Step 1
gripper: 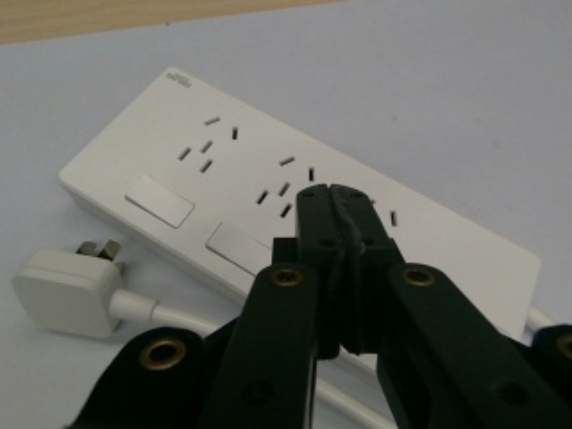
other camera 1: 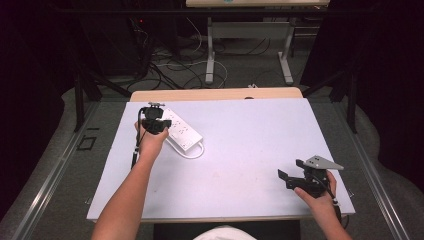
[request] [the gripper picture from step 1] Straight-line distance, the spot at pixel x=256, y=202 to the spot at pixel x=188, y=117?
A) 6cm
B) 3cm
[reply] A
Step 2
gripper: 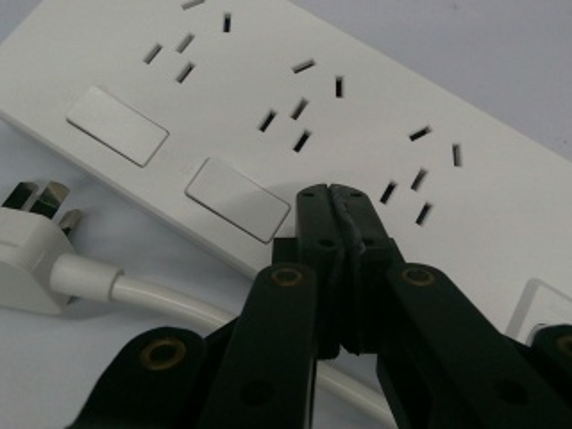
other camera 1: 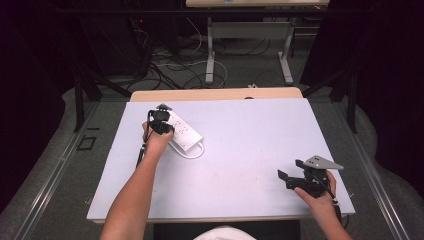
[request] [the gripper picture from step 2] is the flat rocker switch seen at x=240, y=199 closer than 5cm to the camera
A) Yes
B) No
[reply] B
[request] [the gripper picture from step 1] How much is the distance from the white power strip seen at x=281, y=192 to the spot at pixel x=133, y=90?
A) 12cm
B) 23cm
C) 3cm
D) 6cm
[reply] A
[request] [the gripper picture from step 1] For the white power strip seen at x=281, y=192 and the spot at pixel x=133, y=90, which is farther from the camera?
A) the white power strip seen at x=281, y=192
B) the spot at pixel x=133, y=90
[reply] B
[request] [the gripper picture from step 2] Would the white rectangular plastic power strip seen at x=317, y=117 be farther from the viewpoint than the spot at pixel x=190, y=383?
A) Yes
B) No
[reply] A
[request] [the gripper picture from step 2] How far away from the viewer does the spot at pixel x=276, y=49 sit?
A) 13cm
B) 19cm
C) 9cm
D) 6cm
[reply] A
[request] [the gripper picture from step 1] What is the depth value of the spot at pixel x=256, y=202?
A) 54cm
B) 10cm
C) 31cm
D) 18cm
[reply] D
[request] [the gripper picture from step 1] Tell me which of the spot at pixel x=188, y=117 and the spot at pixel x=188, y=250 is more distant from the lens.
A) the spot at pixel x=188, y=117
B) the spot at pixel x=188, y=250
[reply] A
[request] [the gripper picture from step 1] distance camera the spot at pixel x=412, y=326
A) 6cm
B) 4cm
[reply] A
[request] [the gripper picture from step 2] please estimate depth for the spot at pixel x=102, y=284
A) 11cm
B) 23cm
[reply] A
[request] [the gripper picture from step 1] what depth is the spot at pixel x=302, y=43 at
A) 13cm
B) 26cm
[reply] B
